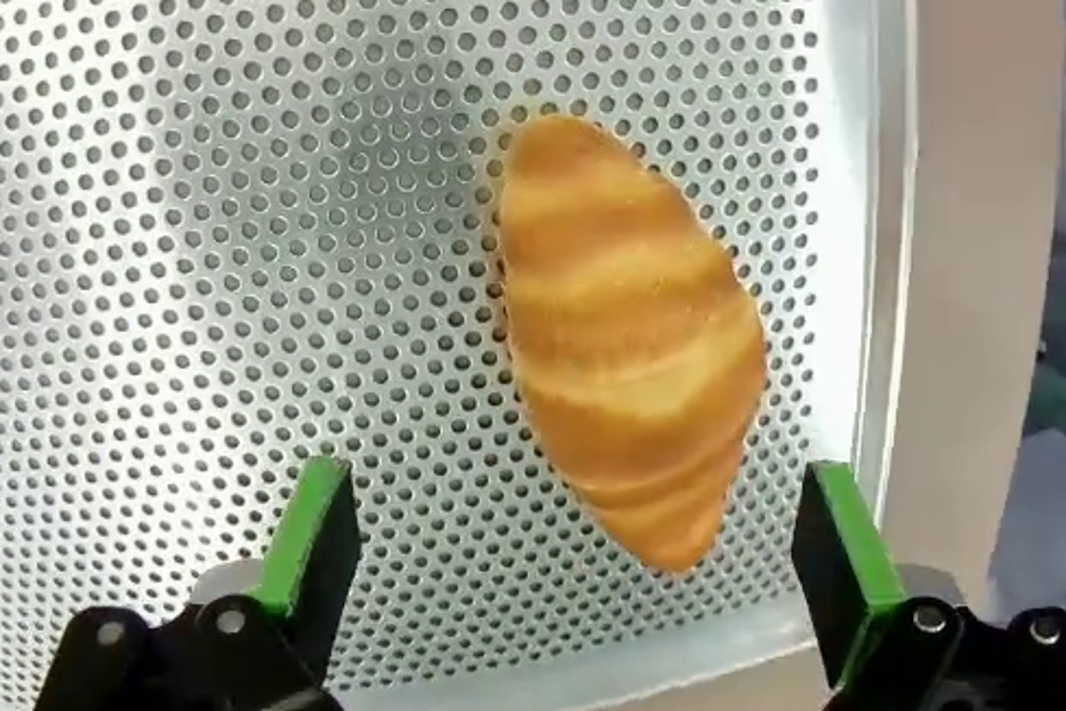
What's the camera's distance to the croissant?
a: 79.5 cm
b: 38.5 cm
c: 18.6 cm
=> c
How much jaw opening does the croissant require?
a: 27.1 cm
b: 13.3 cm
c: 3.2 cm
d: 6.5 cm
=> d
